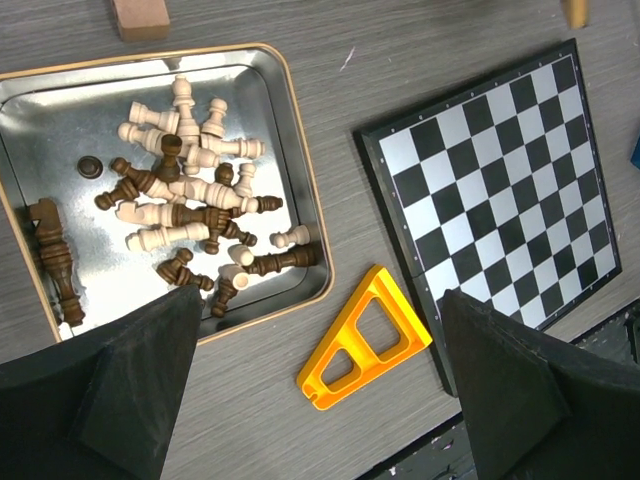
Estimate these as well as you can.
Operator: depth of pixel [191, 122]
Robot: 31cm
Operator: depth of the tin at [12, 111]
Robot: 28cm
Operator: depth of pixel [307, 44]
Robot: 35cm
Operator: depth of the board at [503, 189]
Robot: 43cm
Operator: depth of pixel [91, 158]
Robot: 30cm
Operator: depth of pixel [20, 301]
Robot: 29cm
